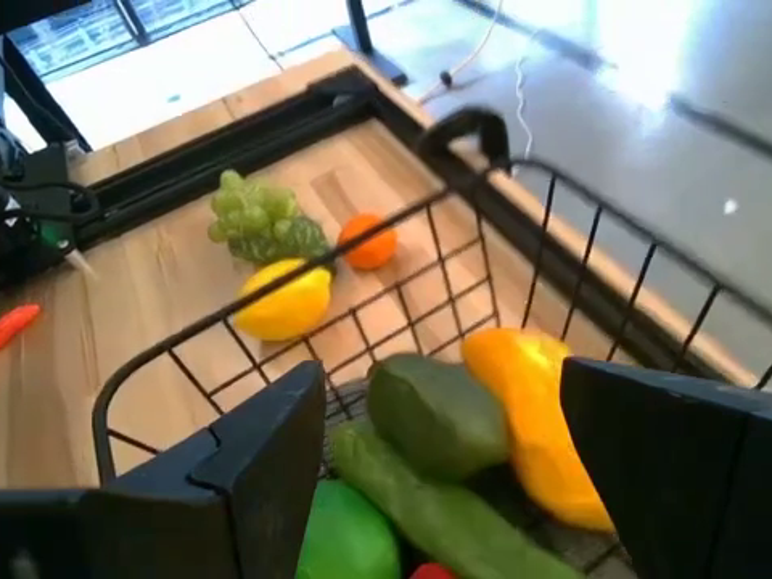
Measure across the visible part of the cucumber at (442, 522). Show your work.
True size ≈ 3.4 cm
Opposite edges: (421, 551), (468, 489)
Size in pixels = sqrt((468 - 421)^2 + (551 - 489)^2) = 78 px
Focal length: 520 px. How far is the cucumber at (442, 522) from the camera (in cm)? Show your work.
Distance = focal length * true size / size in pixels = 520 * 3.4 / 78 = 22.7 cm
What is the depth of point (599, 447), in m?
0.089
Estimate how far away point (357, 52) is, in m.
2.565
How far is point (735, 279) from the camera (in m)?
1.343
